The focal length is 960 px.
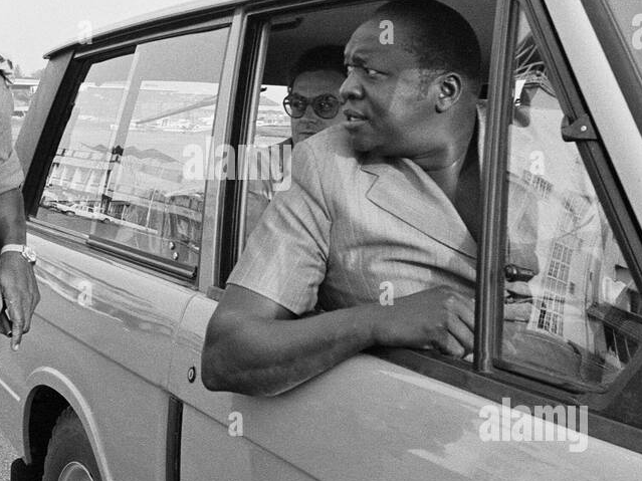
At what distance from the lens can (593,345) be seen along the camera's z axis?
5.28ft

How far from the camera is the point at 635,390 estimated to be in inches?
55.7

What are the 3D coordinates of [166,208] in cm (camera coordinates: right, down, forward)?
(-44, -9, 270)

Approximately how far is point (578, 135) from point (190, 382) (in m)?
1.11

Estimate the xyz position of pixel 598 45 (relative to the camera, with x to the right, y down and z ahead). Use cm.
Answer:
(41, -29, 147)

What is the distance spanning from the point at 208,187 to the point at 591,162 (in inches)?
44.8

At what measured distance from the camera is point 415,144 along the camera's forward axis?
1957 mm

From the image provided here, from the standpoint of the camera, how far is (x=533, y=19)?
5.14ft

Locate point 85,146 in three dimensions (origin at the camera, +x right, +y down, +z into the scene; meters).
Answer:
(-0.83, -0.33, 3.34)

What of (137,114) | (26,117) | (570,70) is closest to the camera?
(570,70)

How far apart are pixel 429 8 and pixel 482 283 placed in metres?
0.63

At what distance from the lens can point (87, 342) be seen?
2745 mm

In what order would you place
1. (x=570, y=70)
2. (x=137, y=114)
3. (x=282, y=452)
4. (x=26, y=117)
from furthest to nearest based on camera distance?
1. (x=26, y=117)
2. (x=137, y=114)
3. (x=282, y=452)
4. (x=570, y=70)

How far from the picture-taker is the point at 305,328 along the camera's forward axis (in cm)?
179

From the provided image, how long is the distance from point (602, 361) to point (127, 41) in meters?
2.03

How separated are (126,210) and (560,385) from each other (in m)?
1.73

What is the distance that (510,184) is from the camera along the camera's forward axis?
5.44 ft

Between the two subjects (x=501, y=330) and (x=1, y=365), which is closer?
(x=501, y=330)

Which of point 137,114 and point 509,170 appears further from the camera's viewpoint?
point 137,114

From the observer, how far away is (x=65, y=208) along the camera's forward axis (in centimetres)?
338

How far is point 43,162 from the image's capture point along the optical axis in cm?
356

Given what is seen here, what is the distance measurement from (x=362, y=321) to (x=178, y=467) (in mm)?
760

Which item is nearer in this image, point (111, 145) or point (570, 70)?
point (570, 70)
